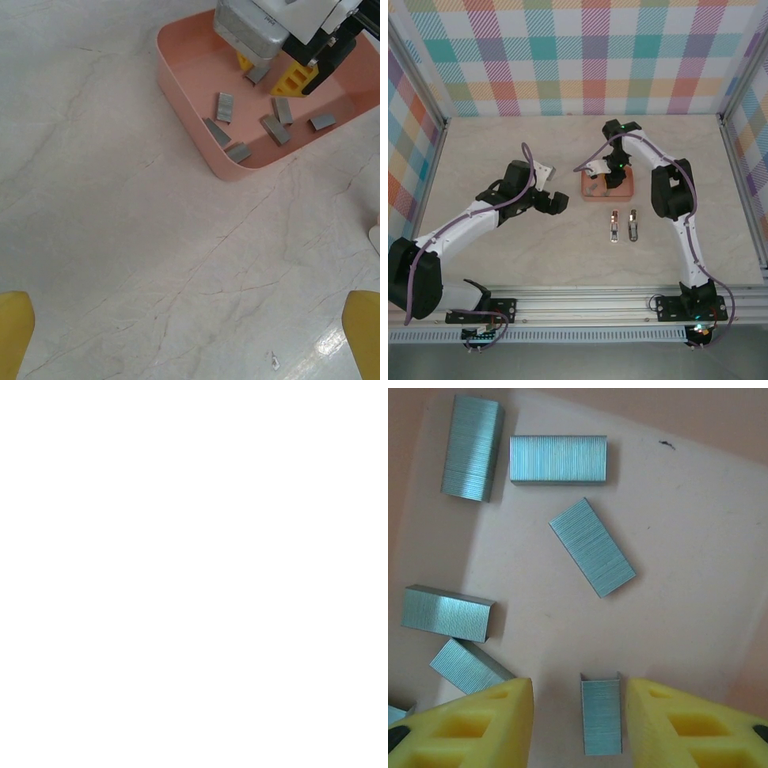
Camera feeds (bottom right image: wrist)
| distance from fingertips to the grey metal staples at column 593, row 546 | 4.5 cm |
